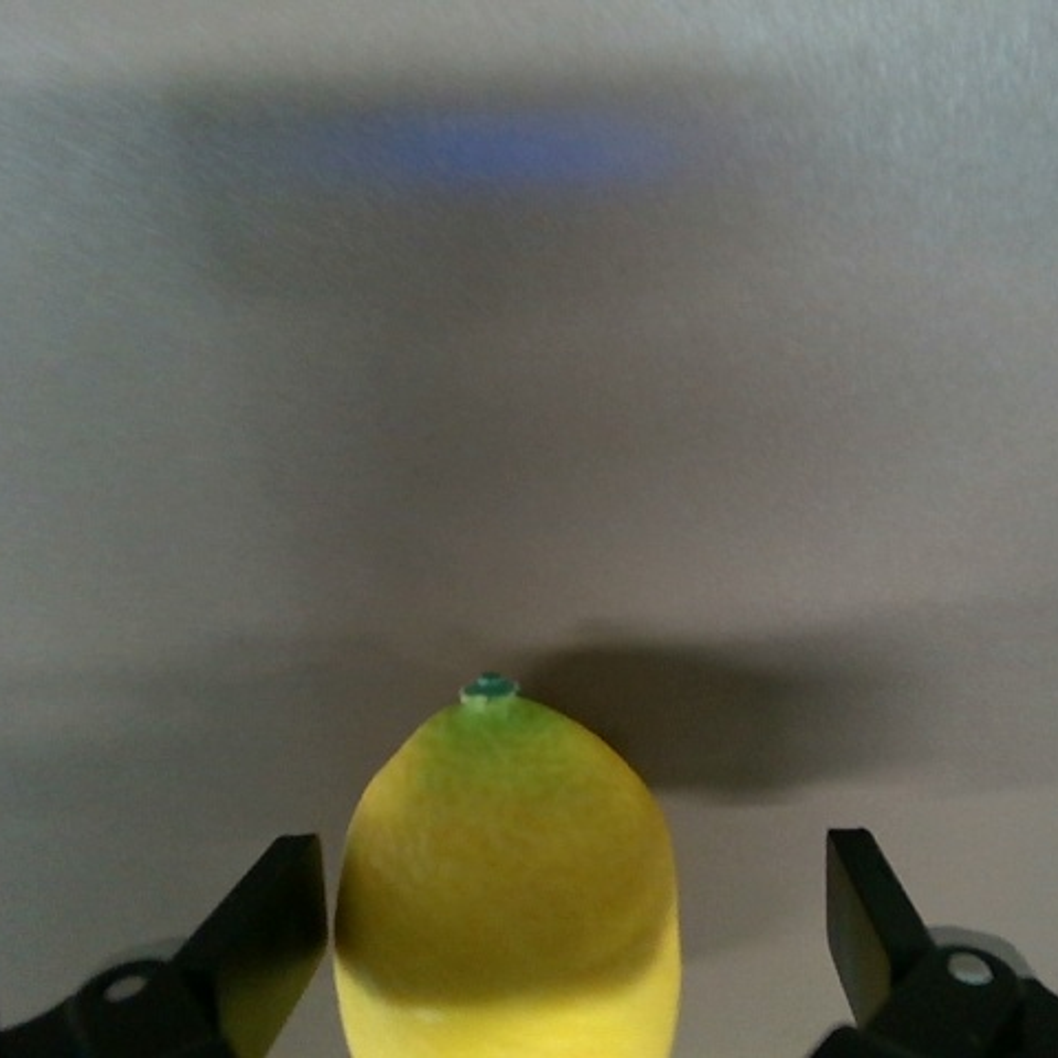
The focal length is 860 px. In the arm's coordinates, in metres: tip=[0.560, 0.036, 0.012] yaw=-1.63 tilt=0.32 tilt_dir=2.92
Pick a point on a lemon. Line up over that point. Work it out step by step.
Lemon: at (508, 880)
Where the gripper would land: (584, 789)
Error right in the image ~ -0.006 m
Error up in the image ~ 0.023 m (measured parallel to the ground, though from here the point appears below the landing spot)
Image right, in the arm's axes = (cos(yaw), sin(yaw)) = (cos(-1.63), sin(-1.63)) = (-0.059, -0.998)
Image up, in the arm's axes = (-sin(yaw), cos(yaw)) = (0.998, -0.059)
Move = error right * image right + error up * image up = -0.006 * (-0.059, -0.998) + 0.023 * (0.998, -0.059) = (0.023, 0.005) m
Target = tip + move = (0.560, 0.036) + (0.023, 0.005) = (0.583, 0.041) m
Distance to move = sqrt(0.023**2 + 0.005**2) = 0.024 m
Lined up to begin with (within 0.02 m)? 0.024 >= 0.02, so no
